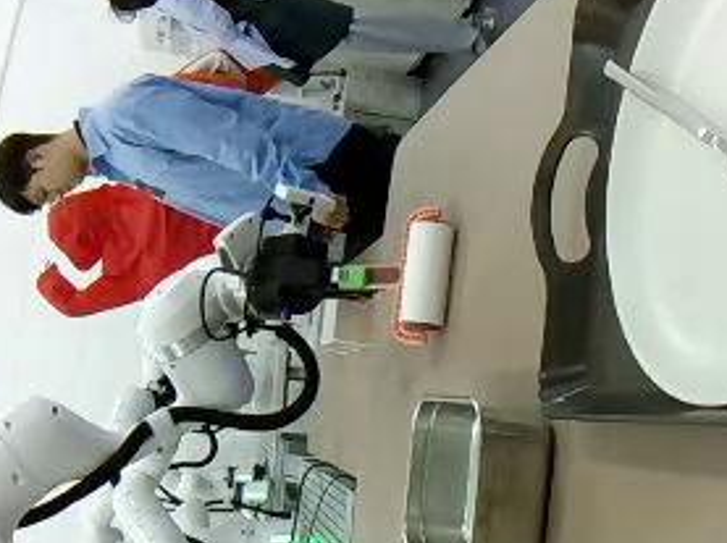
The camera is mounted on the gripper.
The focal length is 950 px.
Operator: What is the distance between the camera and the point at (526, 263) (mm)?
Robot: 730 mm.
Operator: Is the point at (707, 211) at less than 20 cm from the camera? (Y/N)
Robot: N.
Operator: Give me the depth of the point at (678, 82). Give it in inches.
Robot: 19.2 in.
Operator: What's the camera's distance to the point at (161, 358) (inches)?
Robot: 44.5 in.
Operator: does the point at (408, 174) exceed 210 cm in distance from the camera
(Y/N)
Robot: N.
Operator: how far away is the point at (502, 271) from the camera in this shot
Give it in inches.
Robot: 30.9 in.
